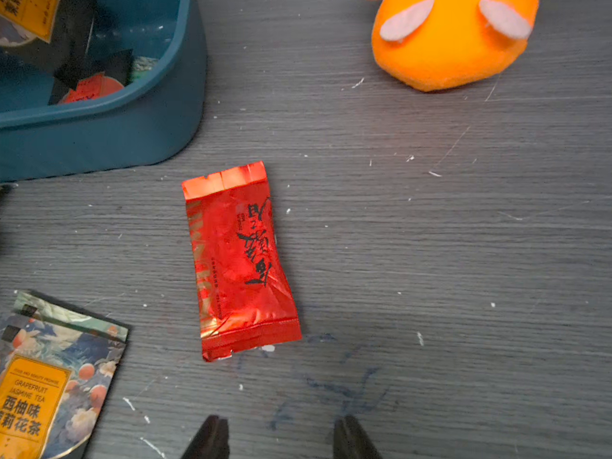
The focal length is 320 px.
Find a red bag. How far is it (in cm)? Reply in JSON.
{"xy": [239, 259], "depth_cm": 17.7}
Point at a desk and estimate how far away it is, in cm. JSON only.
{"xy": [535, 259], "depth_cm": 16.9}
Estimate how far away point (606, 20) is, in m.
0.224
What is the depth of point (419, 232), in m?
0.183
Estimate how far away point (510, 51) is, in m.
0.177
